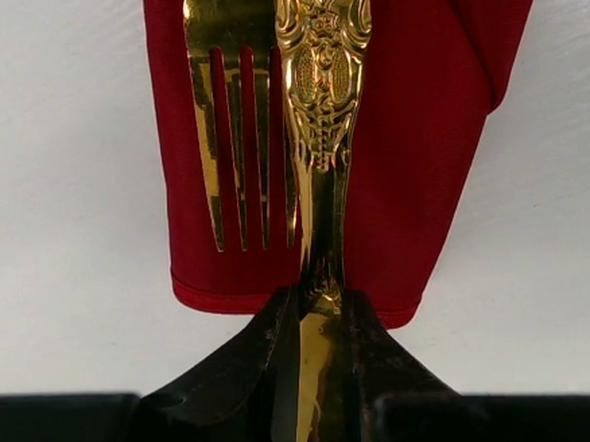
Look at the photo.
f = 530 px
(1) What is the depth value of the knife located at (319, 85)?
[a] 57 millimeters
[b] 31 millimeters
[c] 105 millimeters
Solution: c
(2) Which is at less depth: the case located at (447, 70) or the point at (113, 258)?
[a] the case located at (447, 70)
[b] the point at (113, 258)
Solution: a
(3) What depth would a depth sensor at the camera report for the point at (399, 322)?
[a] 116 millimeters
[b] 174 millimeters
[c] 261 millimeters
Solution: b
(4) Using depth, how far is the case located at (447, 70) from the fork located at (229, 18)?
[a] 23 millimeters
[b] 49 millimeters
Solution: b
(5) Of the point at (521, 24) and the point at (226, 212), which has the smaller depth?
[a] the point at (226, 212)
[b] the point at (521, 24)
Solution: b
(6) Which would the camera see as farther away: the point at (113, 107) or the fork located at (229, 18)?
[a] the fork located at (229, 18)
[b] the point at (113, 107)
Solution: b
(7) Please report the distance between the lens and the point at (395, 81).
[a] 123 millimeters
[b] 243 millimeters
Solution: a
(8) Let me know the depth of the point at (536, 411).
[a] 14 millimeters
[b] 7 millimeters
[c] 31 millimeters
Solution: c
